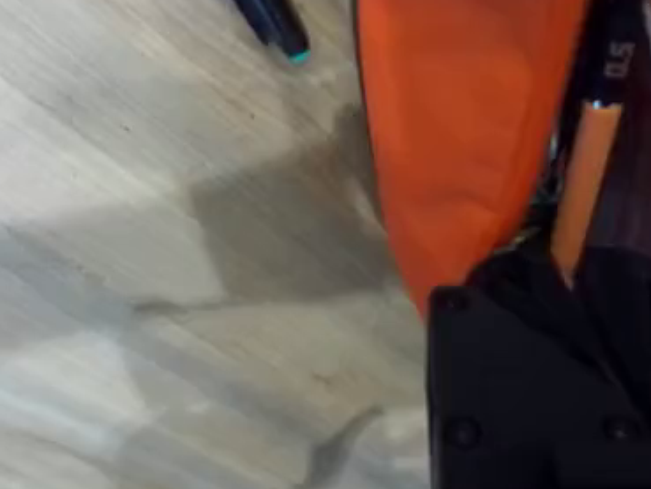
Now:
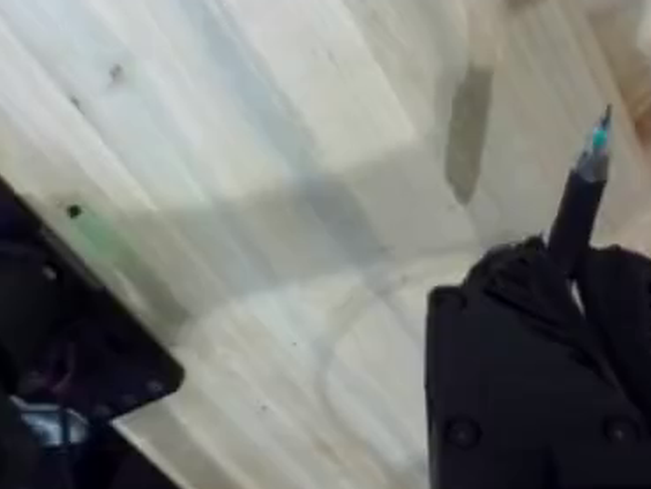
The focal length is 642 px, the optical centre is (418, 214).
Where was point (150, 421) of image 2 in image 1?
out of view
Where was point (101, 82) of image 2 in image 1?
out of view
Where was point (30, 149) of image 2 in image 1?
out of view
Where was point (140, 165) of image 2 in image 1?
out of view
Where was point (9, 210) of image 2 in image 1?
out of view
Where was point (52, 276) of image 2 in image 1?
out of view
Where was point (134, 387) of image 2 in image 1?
out of view
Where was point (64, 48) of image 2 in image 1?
out of view
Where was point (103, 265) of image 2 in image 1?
out of view
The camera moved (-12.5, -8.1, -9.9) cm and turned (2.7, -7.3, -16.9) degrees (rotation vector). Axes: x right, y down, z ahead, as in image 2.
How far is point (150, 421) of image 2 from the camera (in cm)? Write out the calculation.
Same point in image 1: out of view, so can't triangulate
Depth by eye: about 40.5 cm
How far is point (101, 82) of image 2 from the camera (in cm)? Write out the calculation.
Same point in image 1: out of view, so can't triangulate
Depth by eye: about 29.7 cm
